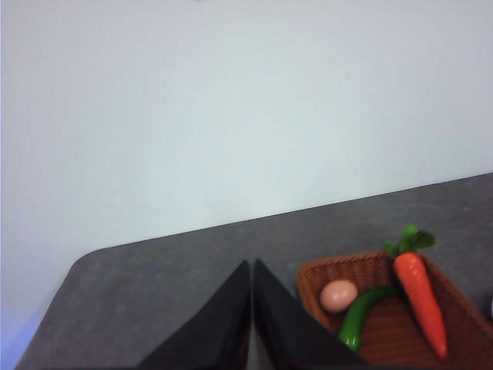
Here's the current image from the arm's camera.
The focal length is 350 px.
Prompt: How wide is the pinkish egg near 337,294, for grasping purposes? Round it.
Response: about 5 centimeters

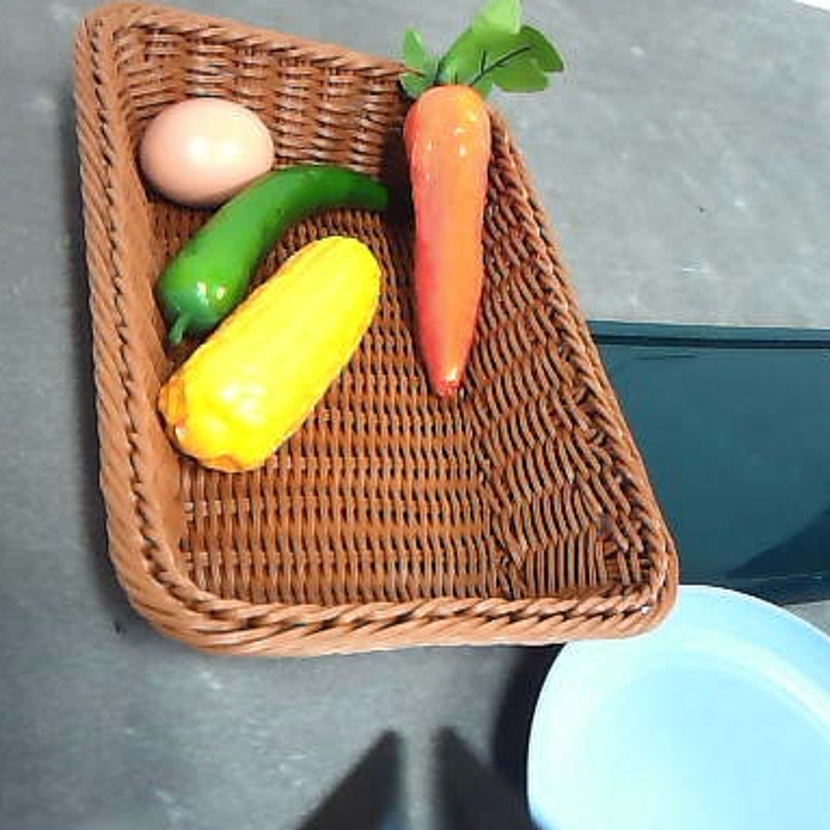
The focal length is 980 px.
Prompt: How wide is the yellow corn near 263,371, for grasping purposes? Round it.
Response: about 4 centimeters

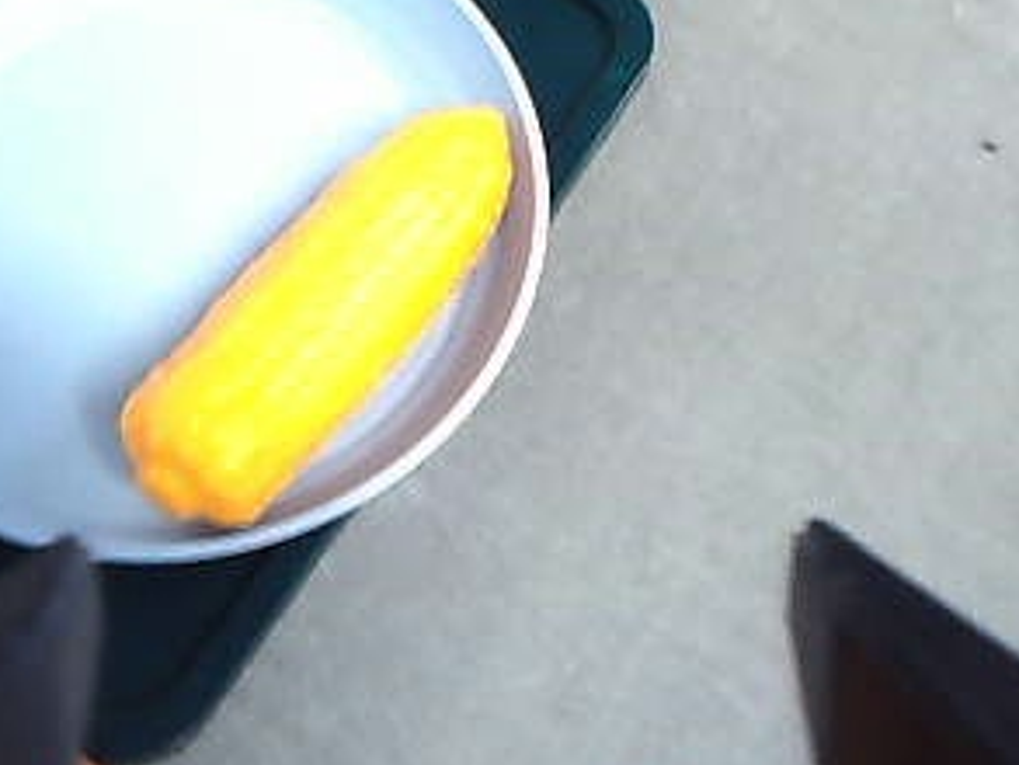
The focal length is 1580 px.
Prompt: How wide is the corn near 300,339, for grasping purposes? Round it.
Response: about 5 centimeters

